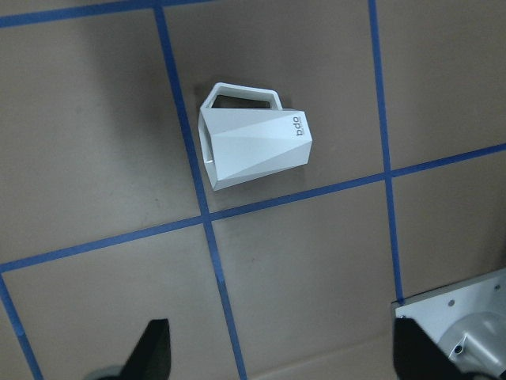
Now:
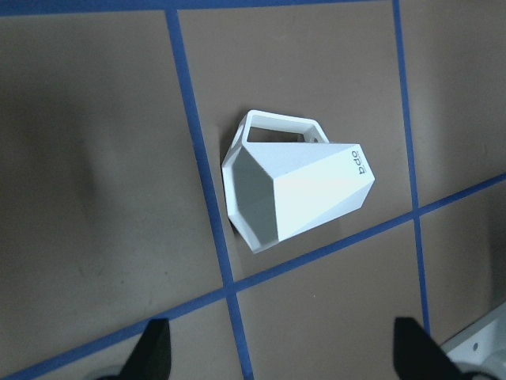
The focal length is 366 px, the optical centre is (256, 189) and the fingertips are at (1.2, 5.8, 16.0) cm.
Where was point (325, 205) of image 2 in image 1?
[259, 159]
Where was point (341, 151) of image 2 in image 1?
[283, 116]
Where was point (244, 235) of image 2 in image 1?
[209, 177]
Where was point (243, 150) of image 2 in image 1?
[201, 114]
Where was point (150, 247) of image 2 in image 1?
[144, 180]
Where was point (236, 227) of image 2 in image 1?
[207, 171]
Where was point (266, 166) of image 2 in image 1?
[209, 126]
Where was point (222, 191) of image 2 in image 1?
[199, 145]
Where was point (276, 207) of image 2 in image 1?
[214, 157]
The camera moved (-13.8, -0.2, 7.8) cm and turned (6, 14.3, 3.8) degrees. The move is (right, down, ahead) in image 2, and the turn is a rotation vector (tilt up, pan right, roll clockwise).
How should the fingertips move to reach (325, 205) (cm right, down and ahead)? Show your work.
In image 1: (259, 159)
Lens distortion: small
With the camera's turn undone = (259, 159) rotated by (-6, -14.3, -3.8) degrees = (165, 200)
Shift in x = 165 - 325 = -160 px
Pixels from centre = 165 - 256 = -91 px
Depth = (focal length * move right - pixels from centre * move ahead) / shift = (366 * (-13.8) - (-91) * 7.8) / (-160) = (-5050.8 - (-709.8)) / (-160) = -4341 / (-160) = 27.1 cm
Right of the camera = (x - centre x) * depth / focal length = (325 - 256) * 27.1 / 366 = 5.1 cm
Down from the camera = (y - centre y) * depth / focal length = (205 - 189) * 27.1 / 366 = 1.2 cm
Offset = (right, down, depth) - fingertips = (5.1, 1.2, 27.1) - (1.2, 5.8, 16.0) = (3.9, -4.6, 11.1) cm
Would the fingertips close on that exact spot? no
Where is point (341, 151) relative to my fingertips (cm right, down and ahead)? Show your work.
In image 1: (283, 116)
Lens distortion: small
With the camera's turn undone = (283, 116) rotated by (-6, -14.3, -3.8) degrees = (188, 156)
Shift in x = 188 - 341 = -153 px
Pixels from centre = 188 - 256 = -68 px
Depth = (focal length * move right - pixels from centre * move ahead) / shift = (366 * (-13.8) - (-68) * 7.8) / (-153) = (-5050.8 - (-530.4)) / (-153) = -4520.4 / (-153) = 29.5 cm
Right of the camera = (x - centre x) * depth / focal length = (341 - 256) * 29.5 / 366 = 6.9 cm
Down from the camera = (y - centre y) * depth / focal length = (151 - 189) * 29.5 / 366 = -3.1 cm
Offset = (right, down, depth) - fingertips = (6.9, -3.1, 29.5) - (1.2, 5.8, 16.0) = (5.7, -8.9, 13.5) cm
Would the fingertips close on that exact spot? no
